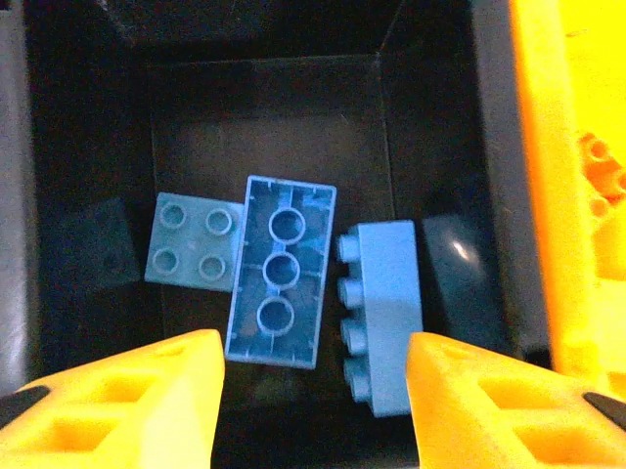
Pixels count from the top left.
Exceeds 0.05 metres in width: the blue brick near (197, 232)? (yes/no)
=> no
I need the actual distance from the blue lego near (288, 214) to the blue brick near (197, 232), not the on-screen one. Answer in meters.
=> 0.033 metres
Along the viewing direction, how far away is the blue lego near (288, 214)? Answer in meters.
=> 0.138 metres
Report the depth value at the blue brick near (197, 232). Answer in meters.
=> 0.135 metres
